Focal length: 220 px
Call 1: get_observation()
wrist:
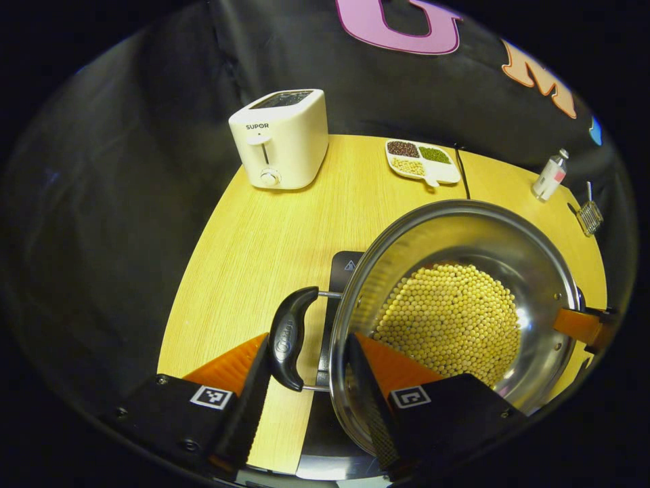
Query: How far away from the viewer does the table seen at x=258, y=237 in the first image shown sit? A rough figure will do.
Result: 31 centimeters
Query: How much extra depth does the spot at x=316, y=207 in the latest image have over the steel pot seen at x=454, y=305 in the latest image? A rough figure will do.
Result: 16 centimeters
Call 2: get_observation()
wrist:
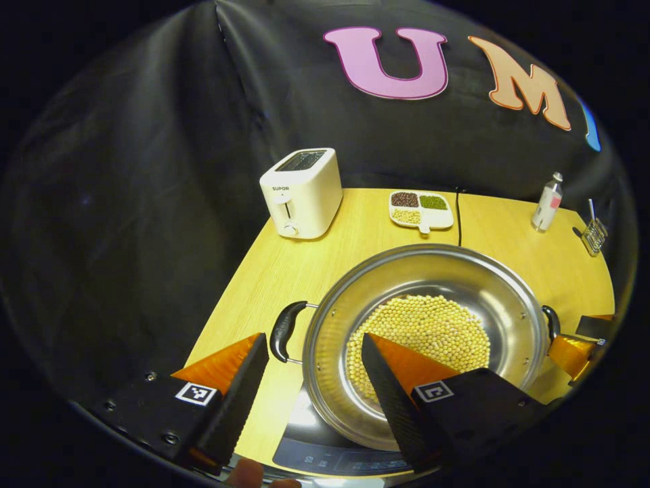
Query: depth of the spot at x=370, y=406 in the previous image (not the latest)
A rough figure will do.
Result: 7 centimeters
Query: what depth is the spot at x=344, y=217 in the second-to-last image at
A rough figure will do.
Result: 33 centimeters
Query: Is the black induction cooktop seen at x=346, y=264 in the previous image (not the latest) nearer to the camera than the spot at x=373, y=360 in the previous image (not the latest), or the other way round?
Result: the spot at x=373, y=360 in the previous image (not the latest)
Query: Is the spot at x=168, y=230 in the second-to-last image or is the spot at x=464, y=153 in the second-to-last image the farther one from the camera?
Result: the spot at x=464, y=153 in the second-to-last image
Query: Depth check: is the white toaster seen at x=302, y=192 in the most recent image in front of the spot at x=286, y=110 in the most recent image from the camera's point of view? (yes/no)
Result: yes
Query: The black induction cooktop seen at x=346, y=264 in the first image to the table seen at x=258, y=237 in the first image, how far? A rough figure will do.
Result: 15 centimeters
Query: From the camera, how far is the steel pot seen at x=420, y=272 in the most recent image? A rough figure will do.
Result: 25 centimeters
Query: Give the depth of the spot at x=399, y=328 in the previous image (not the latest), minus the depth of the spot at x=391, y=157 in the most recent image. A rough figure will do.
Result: -38 centimeters
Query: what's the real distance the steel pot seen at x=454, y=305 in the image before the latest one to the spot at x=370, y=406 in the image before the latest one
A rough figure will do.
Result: 16 centimeters
